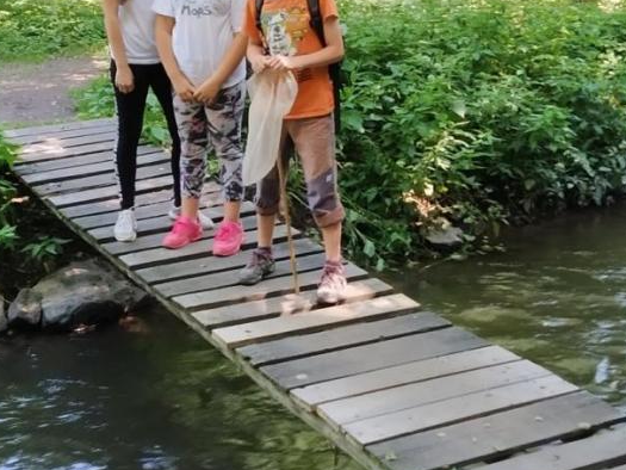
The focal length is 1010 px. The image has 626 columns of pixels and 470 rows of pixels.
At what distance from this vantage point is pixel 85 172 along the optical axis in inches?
315

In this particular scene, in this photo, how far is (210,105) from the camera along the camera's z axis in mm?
5753

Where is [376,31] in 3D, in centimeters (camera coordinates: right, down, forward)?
(66, -214, 1053)

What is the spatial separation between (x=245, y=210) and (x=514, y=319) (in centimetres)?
214

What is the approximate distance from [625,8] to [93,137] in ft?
24.5

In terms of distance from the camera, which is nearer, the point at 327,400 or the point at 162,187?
the point at 327,400

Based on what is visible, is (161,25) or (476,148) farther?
(476,148)

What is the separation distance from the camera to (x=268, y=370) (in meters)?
4.79

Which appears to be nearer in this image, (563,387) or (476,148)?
(563,387)

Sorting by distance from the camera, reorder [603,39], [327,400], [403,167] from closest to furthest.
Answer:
[327,400]
[403,167]
[603,39]

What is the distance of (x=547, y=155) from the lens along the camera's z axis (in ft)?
33.0

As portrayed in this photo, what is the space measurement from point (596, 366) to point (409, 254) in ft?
8.45

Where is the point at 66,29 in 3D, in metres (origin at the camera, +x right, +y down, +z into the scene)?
(-3.79, -3.16, 15.14)

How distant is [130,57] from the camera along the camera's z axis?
19.2ft

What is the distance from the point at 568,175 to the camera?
10.2 metres

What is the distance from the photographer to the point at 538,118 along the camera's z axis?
31.7 feet

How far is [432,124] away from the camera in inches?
365

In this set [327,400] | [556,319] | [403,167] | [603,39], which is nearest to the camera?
[327,400]

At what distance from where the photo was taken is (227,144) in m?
5.88

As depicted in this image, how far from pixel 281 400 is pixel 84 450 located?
160cm

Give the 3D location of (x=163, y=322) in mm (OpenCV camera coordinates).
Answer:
(-1123, 651, 7588)

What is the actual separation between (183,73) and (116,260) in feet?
4.67

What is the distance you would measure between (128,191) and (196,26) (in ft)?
4.67
